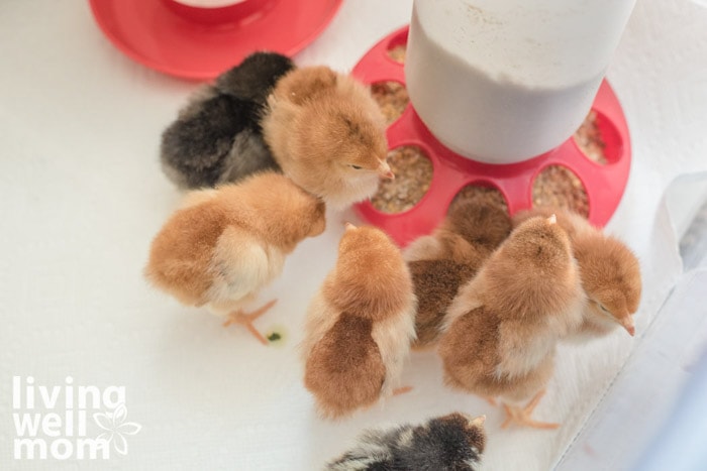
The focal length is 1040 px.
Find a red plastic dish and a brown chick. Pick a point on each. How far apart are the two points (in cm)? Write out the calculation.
Red plastic dish: at (490, 173), depth ≈ 58.7 cm
Brown chick: at (514, 319), depth ≈ 50.0 cm
Offset in the image plane ≈ 7.5 cm
Depth offset = 58.7 - 50.0 = 8.7 cm
Distance = sqrt(offset in the image plane^2 + depth offset^2) = sqrt(7.5^2 + 8.7^2) = 11.5 cm
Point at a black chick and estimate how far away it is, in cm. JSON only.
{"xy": [223, 126], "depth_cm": 56.5}
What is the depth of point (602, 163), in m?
0.61
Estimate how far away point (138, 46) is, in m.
0.65
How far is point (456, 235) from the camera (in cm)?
54.6
